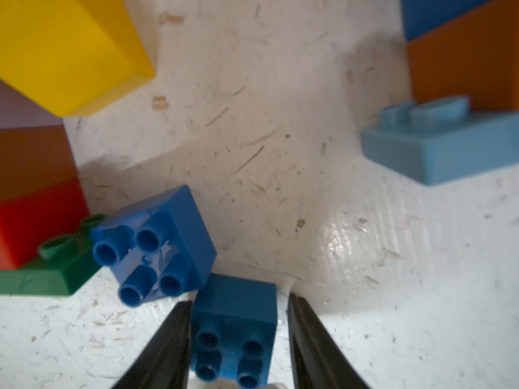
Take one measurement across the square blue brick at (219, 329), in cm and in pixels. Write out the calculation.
True size ≈ 3.2 cm
Edges: (190, 325), (274, 338)
Size in pixels = √((274 − 190)² + (338 − 325)²) = 85 px
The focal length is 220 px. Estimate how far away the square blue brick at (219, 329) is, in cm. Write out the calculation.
Depth = focal length × true size ÷ size in pixels = 220 × 3.2 ÷ 85 = 8.3 cm
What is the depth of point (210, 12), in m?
0.072
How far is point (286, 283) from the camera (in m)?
0.099
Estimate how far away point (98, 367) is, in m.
0.126
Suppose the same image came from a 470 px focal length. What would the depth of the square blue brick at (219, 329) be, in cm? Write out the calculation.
Depth = focal length × true size ÷ size in pixels = 470 × 3.2 ÷ 85 = 17.7 cm
